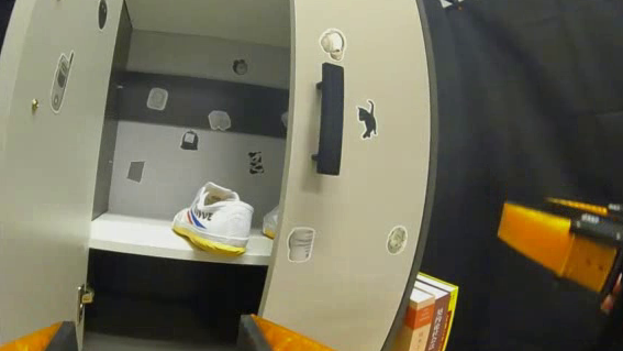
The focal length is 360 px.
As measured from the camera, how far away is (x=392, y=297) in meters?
0.521

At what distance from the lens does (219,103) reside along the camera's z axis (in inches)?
27.98

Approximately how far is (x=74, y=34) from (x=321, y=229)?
0.375 meters

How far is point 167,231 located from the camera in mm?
549

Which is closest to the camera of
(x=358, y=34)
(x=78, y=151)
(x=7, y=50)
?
(x=7, y=50)

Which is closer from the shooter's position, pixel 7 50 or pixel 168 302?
pixel 7 50

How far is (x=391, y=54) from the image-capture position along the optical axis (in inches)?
19.97

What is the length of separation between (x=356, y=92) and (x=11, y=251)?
443mm

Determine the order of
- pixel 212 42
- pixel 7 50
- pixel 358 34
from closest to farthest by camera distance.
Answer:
pixel 7 50 < pixel 358 34 < pixel 212 42

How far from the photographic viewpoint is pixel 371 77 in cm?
48.8

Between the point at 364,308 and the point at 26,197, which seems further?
the point at 364,308

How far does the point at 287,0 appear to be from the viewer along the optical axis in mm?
540

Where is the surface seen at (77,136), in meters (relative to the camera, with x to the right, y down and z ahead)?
(-0.233, -0.045, 0.296)

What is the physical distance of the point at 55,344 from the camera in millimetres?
96

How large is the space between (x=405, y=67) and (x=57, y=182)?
50.3 centimetres

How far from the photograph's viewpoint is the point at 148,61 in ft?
2.097

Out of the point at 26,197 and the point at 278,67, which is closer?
the point at 26,197

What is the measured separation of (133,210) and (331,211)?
1.475ft

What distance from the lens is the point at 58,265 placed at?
0.268m

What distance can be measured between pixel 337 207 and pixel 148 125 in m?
0.445

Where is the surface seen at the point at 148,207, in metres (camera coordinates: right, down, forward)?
(-0.337, 0.080, 0.679)

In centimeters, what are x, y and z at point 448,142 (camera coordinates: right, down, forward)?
(45.2, -10.6, 106.7)

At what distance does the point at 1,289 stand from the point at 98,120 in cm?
29.6
